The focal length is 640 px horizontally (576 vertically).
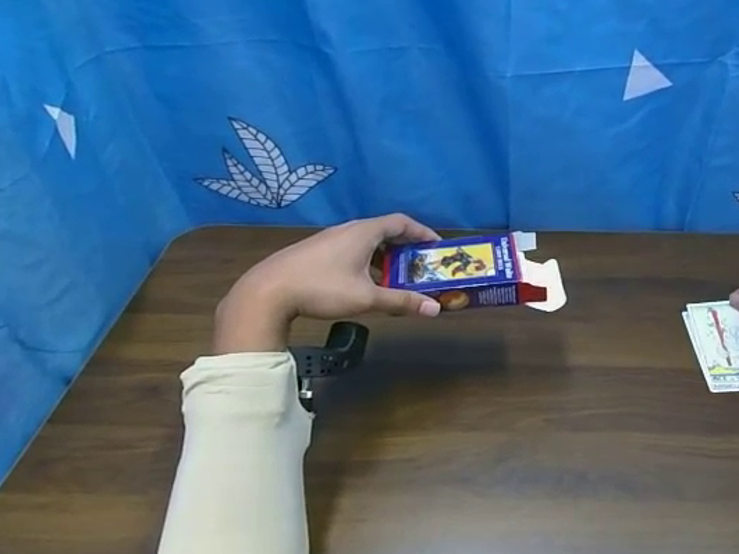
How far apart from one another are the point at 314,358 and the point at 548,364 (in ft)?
0.77

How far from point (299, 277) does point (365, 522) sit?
8.42 inches

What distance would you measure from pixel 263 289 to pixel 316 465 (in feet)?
0.66

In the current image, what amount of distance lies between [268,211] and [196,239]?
8.8 centimetres

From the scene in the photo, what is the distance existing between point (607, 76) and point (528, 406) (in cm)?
34.2

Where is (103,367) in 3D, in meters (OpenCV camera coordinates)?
(-0.230, 0.089, 0.658)

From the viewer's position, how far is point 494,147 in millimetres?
635

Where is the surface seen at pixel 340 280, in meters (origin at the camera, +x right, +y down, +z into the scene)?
(-0.018, 0.003, 0.445)

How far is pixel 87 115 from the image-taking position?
63.5 centimetres

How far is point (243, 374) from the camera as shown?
41.3 cm

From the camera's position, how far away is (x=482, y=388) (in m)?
0.57

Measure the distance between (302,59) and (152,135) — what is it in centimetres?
18.6

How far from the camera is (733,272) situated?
0.63 metres

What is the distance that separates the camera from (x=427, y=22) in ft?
1.86

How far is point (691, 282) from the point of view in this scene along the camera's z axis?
0.62 m

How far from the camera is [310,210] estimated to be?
2.508 feet

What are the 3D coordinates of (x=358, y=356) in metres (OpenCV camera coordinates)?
(-0.007, 0.062, 0.473)

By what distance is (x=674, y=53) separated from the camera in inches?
21.07
